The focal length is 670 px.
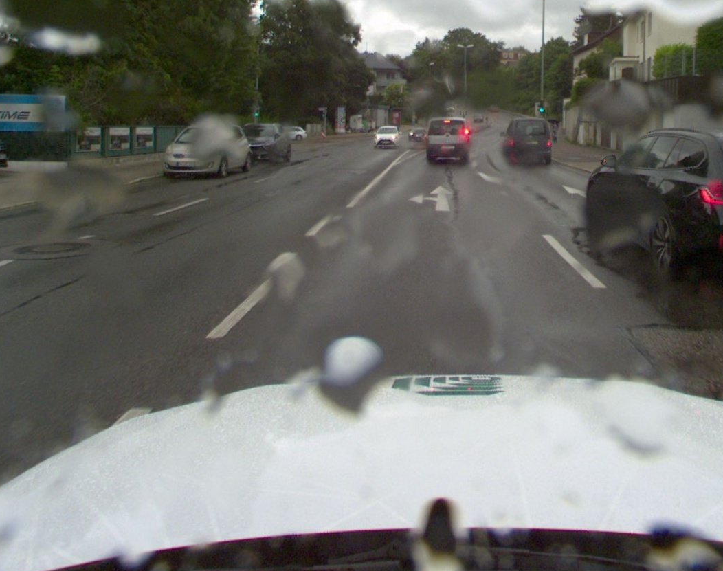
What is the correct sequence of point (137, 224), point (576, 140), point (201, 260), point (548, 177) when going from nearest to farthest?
point (201, 260) → point (137, 224) → point (548, 177) → point (576, 140)

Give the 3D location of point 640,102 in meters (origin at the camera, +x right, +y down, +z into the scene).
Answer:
(13.26, -8.34, 29.49)

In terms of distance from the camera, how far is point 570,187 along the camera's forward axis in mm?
15406

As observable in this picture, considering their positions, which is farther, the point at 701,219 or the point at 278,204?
the point at 278,204

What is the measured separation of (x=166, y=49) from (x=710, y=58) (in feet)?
74.3

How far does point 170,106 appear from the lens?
2608 centimetres

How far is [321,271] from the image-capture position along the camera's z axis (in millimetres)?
7360

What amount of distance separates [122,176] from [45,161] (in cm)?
220

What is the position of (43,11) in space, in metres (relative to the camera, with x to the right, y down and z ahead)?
(-9.98, -8.48, 20.81)

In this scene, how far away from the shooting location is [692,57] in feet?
86.3

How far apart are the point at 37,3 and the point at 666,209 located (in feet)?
68.6

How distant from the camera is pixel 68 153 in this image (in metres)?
19.6

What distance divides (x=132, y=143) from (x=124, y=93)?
2.38 meters

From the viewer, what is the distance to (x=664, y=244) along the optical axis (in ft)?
20.1

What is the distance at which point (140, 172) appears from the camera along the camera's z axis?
21596mm

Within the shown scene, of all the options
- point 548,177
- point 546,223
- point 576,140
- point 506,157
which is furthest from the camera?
point 576,140

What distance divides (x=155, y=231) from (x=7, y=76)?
43.6 ft

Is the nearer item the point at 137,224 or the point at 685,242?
the point at 685,242

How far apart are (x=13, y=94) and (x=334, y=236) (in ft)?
50.3

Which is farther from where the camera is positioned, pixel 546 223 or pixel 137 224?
pixel 137 224

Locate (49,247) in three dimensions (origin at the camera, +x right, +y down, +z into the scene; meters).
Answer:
(-3.86, -0.54, 8.98)

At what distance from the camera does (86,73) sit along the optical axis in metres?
20.4

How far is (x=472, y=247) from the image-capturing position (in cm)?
828
